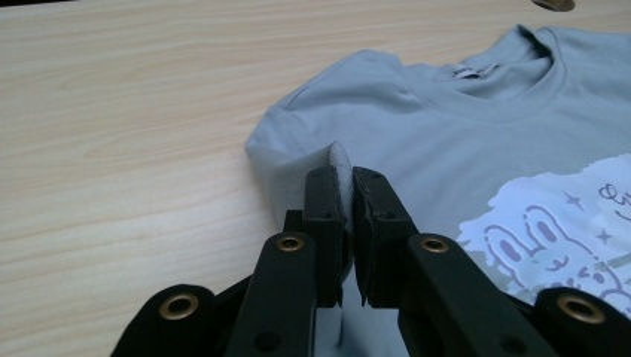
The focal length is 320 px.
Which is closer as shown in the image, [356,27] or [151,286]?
[151,286]

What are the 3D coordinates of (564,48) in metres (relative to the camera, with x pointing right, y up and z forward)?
(0.216, 0.113, 0.278)

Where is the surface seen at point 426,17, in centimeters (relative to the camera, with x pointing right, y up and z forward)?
(10.8, 15.8, 31.4)

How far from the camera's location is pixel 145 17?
0.292 meters

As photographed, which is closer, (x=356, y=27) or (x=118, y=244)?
(x=118, y=244)

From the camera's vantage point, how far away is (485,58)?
0.282 m

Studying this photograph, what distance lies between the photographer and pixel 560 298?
0.061 meters

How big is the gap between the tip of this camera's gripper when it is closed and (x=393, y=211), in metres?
0.031

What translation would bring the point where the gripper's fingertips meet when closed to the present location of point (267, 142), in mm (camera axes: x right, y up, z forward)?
(-42, 32, 100)

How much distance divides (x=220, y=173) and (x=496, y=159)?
189 mm

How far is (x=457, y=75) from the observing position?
10.18 inches

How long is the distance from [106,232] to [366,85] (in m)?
0.192

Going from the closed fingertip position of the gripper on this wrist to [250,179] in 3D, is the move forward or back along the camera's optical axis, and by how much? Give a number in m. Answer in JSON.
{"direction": "forward", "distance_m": 0.094}

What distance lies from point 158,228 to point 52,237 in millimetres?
57

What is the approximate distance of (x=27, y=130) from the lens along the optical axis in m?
0.218

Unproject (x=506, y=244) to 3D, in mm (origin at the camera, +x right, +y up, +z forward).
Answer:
(116, -40, 195)

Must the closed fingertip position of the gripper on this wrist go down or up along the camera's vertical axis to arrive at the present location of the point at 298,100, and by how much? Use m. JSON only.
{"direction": "up", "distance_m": 0.062}

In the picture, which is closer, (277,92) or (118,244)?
(118,244)

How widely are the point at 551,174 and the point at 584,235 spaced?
1.80 inches

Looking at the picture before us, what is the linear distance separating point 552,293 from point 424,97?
0.664 feet

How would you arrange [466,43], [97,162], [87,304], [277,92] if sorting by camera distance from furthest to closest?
[466,43] → [277,92] → [97,162] → [87,304]

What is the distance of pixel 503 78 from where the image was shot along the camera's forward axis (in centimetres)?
25.9

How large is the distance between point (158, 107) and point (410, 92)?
0.185 meters

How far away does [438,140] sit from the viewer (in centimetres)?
23.1

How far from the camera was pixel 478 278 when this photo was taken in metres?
0.062

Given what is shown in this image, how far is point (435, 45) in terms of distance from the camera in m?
0.292

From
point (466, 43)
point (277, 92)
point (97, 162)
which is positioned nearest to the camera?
point (97, 162)
